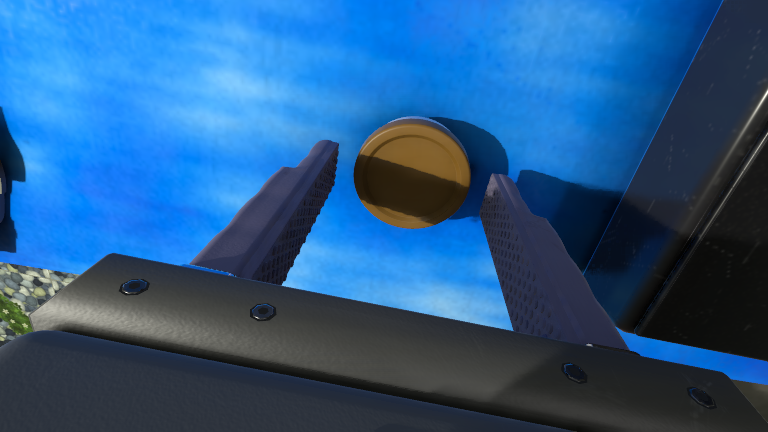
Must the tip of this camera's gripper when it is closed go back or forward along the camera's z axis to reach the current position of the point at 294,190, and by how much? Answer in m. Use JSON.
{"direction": "back", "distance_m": 0.065}

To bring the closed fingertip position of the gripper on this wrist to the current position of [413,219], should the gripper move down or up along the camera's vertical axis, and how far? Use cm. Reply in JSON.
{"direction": "down", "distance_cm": 2.2}

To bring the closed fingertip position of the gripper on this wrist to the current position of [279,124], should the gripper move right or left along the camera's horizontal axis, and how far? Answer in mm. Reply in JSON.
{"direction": "left", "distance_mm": 74}

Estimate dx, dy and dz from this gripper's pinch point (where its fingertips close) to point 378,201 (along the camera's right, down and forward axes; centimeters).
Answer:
(-1.7, 1.2, 0.5)

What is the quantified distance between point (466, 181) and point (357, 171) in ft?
0.18

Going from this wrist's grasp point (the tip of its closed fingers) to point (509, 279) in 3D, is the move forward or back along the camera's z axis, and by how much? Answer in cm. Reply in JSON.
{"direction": "back", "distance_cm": 6.2}

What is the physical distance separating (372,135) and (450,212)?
2.28 inches

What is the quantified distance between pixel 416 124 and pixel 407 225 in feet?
0.19

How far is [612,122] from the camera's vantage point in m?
0.21

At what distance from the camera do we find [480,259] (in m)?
0.25

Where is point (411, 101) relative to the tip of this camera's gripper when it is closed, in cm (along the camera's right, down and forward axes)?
(0.1, -4.2, 0.6)

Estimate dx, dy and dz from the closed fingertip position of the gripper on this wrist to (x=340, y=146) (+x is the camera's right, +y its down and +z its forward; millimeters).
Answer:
(-39, -21, 21)

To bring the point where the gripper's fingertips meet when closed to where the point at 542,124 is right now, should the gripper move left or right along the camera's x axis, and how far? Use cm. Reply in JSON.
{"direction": "right", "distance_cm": 7.1}

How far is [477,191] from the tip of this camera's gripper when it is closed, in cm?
4.9

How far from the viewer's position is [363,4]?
193 mm

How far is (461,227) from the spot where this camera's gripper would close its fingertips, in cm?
5.8

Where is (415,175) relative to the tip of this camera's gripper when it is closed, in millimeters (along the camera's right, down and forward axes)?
(2, -1, -6)

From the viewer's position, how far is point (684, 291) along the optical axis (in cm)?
17.7

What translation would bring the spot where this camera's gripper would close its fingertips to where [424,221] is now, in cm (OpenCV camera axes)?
(0.8, 2.3, 0.7)

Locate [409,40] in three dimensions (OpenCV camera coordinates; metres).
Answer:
(0.013, -0.089, 0.199)
